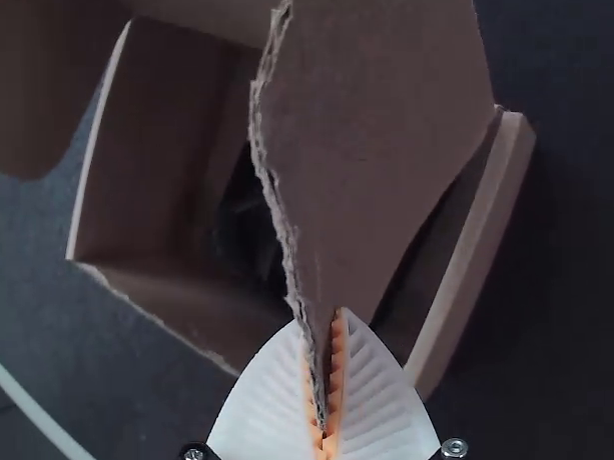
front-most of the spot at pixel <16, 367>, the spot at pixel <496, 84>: spot at pixel <496, 84>
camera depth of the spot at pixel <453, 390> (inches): 10.0
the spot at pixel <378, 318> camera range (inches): 10.6
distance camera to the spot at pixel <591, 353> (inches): 8.7
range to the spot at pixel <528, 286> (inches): 9.3
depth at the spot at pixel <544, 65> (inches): 9.0
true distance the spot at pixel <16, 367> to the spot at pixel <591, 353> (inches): 18.0
